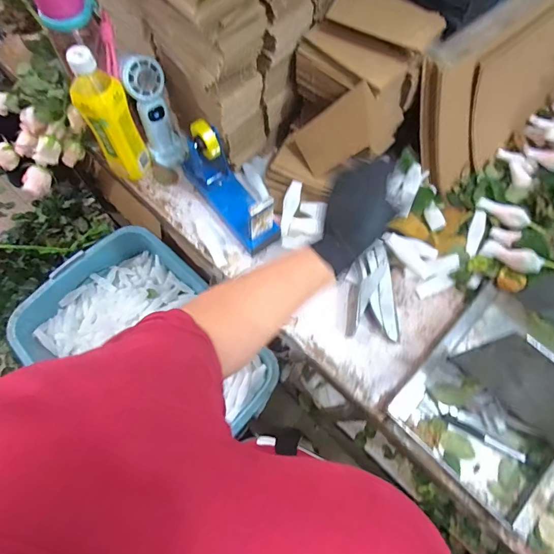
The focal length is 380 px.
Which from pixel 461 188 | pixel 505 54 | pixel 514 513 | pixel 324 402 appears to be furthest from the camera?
pixel 324 402

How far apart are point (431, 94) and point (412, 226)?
0.656ft

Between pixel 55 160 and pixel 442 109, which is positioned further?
pixel 55 160

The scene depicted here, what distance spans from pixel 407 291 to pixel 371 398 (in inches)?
7.24

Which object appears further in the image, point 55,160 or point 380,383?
point 55,160

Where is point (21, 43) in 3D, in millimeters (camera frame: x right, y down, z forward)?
(-580, -531, 853)

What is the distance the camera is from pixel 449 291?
2.021 ft

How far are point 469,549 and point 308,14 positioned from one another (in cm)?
128.4

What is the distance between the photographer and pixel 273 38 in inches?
19.85

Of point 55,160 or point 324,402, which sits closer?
point 55,160

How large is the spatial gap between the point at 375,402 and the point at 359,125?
40.5 centimetres

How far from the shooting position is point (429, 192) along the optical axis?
2.072ft

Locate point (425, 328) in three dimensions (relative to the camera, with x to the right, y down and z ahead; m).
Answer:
(0.235, 0.081, 0.593)

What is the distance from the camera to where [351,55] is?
0.530 metres

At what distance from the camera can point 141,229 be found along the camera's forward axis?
124.2 cm

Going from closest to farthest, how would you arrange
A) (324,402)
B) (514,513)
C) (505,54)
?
1. (514,513)
2. (505,54)
3. (324,402)

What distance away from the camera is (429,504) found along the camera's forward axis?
3.408ft

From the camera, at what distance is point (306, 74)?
0.555 metres

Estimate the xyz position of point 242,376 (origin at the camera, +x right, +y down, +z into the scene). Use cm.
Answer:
(-9.6, 27.5, 104.0)

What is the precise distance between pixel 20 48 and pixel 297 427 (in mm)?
1313

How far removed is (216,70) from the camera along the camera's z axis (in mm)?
476

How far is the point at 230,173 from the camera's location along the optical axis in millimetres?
654

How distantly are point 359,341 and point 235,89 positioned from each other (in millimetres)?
412
